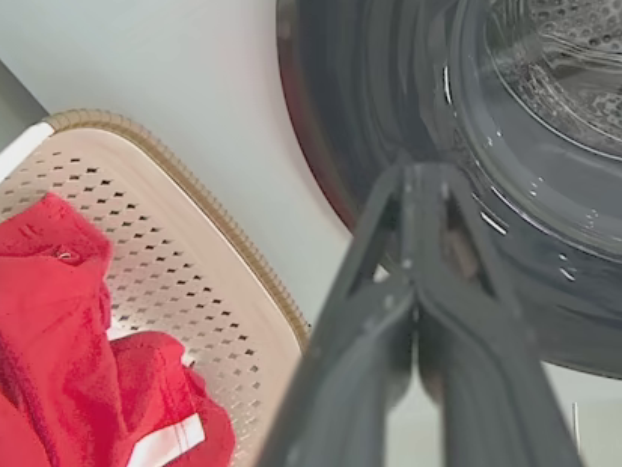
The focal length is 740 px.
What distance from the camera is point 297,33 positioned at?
41.5 centimetres

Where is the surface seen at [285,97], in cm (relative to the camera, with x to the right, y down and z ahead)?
(-1.4, -8.4, 45.0)

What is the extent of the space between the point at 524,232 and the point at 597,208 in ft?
0.18

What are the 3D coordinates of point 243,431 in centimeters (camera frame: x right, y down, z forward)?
(-4.9, 15.1, 59.4)

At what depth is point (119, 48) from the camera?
50.7 centimetres

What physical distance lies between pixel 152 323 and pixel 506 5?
1.161 feet

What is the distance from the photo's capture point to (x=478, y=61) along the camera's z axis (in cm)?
44.0

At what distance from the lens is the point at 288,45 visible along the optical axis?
423 mm

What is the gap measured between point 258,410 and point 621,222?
0.31m

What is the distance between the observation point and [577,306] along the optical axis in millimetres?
520

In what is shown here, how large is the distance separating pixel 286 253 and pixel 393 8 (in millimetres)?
232

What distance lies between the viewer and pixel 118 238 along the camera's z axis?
21.50 inches

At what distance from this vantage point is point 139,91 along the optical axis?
525mm

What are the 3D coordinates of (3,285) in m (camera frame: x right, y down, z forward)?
(-0.189, 0.031, 0.489)

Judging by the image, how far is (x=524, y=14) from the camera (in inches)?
16.57

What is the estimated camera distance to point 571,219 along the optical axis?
1.673 ft

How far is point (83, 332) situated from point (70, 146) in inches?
4.75
